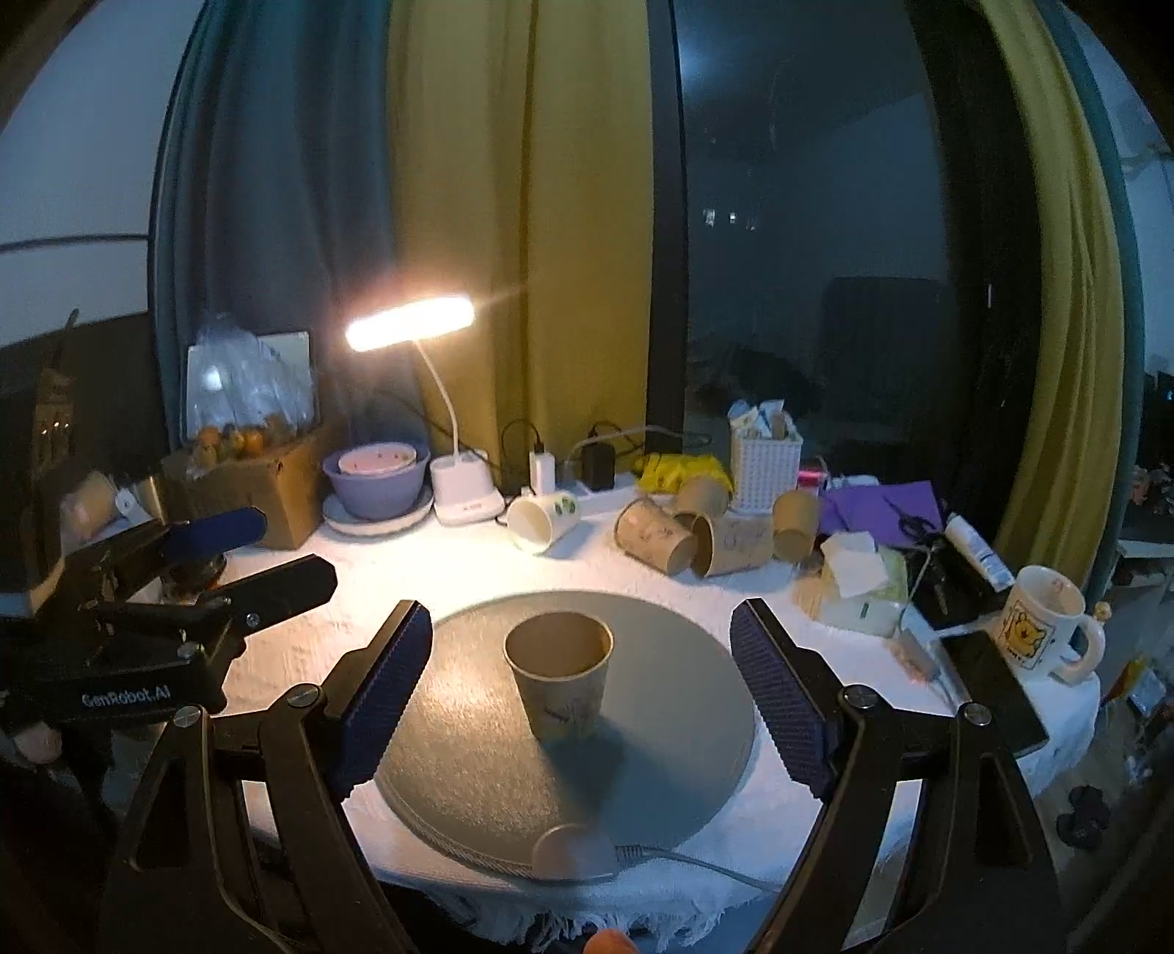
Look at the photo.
- For the cardboard box at (287, 485) to end up horizontally centred in the image, which way sideways does it need to move?
- Right
- The brown paper cup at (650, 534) is where the cardboard box at (287, 485) has to end up. Which way does it move, left or right?
- Right
- What horizontal direction, left or right, takes the white cloth at (442, 568) to the brown paper cup in this picture?
- Right
- Is the brown paper cup too wide to fit between gripper fingers that open to 0.03 m? Yes or no?
- Yes
